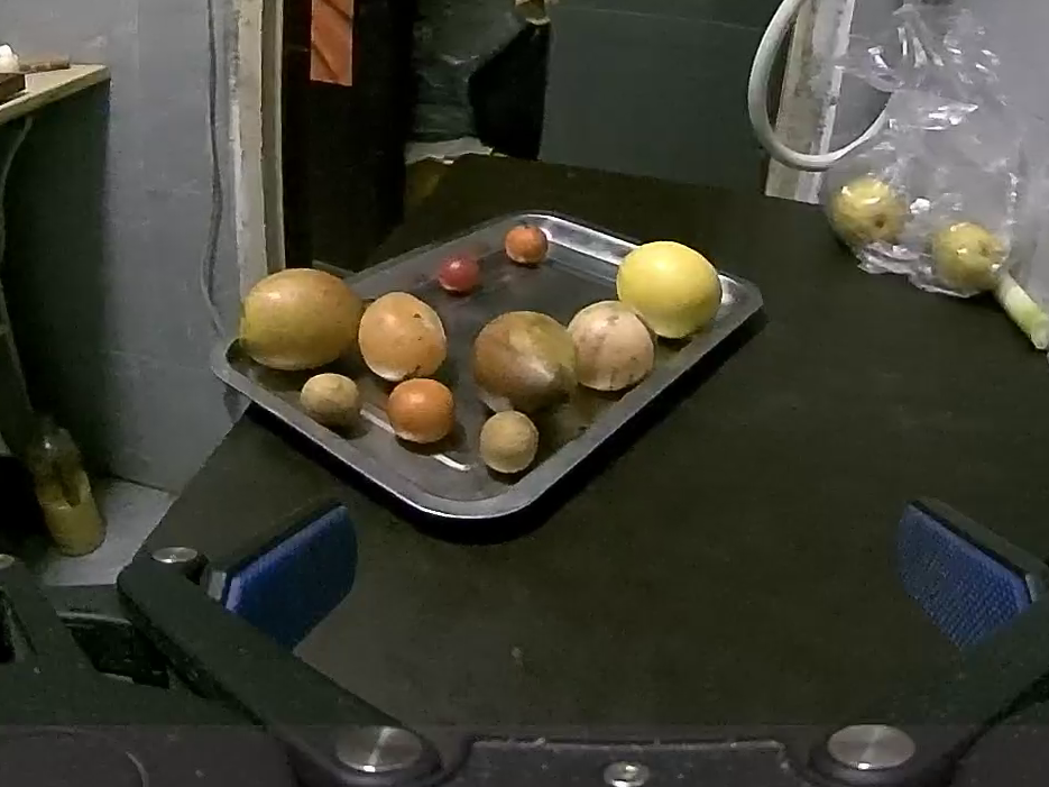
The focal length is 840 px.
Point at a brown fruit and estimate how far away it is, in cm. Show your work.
Position in the image: (520, 348)
Opposite edges: (472, 361), (573, 361)
Span in the image = 573 - 472 = 101 px
Real span: about 4.9 cm
Distance from the camera = focal length * real span / span in the image = 840 * 4.9 / 101 = 40.8 cm
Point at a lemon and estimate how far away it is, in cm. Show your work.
Position in the image: (670, 283)
Opposite edges: (633, 250), (708, 322)
Span in the image = sqrt((708 - 633)^2 + (322 - 250)^2) = 104 px
Real span: about 6.1 cm
Distance from the camera = focal length * real span / span in the image = 840 * 6.1 / 104 = 49.3 cm
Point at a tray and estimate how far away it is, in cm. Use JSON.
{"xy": [445, 481], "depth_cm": 36.5}
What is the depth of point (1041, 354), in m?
0.548
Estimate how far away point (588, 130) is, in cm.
142.2
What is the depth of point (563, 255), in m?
0.598
